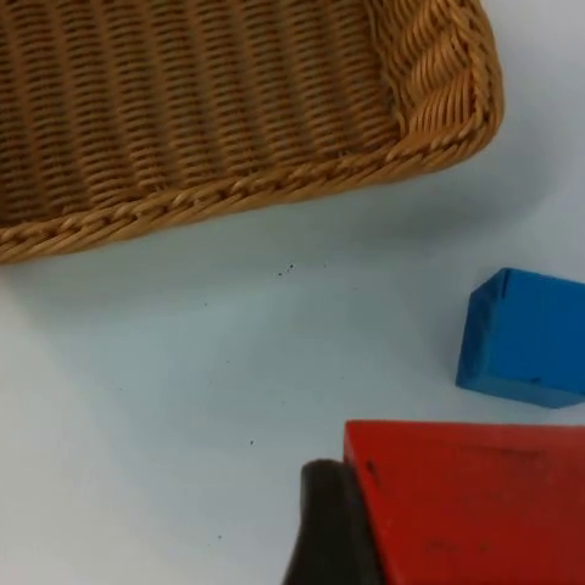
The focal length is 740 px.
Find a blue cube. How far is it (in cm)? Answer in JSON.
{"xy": [534, 338], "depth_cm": 32.0}
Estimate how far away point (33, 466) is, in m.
0.360
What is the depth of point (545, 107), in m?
0.397
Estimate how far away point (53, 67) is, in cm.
39.4
